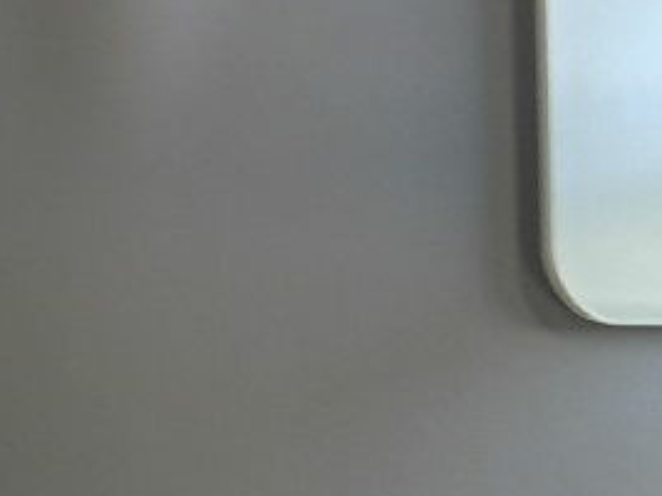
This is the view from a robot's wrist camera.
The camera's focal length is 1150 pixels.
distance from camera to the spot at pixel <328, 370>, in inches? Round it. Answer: 19 in.
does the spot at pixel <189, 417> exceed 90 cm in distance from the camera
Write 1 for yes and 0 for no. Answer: 0
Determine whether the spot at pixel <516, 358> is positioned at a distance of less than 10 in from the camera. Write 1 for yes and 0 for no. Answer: 0
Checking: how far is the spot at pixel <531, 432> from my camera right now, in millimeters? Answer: 511 mm.
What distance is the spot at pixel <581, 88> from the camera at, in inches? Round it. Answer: 22 in.
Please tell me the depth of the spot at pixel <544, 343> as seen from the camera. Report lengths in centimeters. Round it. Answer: 52 cm.
